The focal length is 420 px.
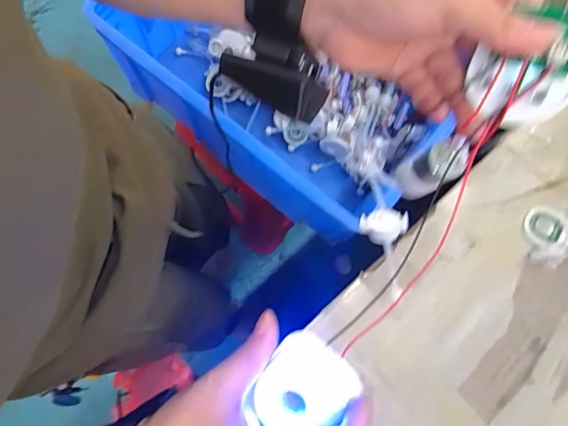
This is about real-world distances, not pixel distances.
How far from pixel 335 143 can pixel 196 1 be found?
0.502 metres

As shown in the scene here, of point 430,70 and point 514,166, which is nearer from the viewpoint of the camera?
point 430,70

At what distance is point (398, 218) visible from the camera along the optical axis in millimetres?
408

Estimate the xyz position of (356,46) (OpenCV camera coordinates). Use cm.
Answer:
(3.9, -9.1, 22.9)

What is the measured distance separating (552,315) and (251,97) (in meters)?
0.567

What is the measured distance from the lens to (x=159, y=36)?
781 millimetres

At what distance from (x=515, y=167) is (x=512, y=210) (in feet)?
0.192

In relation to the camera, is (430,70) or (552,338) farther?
(552,338)

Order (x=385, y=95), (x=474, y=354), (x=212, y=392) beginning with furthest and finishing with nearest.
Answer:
(x=385, y=95), (x=474, y=354), (x=212, y=392)

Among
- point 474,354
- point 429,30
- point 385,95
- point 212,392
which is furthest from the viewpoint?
point 385,95

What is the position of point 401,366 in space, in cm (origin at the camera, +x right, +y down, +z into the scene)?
(14.2, 18.9, 54.7)

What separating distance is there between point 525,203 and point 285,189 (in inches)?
12.25

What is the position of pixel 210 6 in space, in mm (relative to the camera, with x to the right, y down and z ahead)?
(-46, -129, 252)

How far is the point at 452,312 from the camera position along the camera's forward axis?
0.556 metres

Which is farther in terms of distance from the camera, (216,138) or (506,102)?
(216,138)

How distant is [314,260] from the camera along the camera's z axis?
1.951 feet

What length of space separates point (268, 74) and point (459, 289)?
1.394ft

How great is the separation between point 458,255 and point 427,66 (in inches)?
14.52

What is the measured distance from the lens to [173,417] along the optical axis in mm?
224

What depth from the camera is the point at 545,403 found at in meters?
0.543

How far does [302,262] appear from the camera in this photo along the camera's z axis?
1.959 feet

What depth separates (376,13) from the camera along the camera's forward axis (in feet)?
0.672

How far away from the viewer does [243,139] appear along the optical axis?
577 millimetres
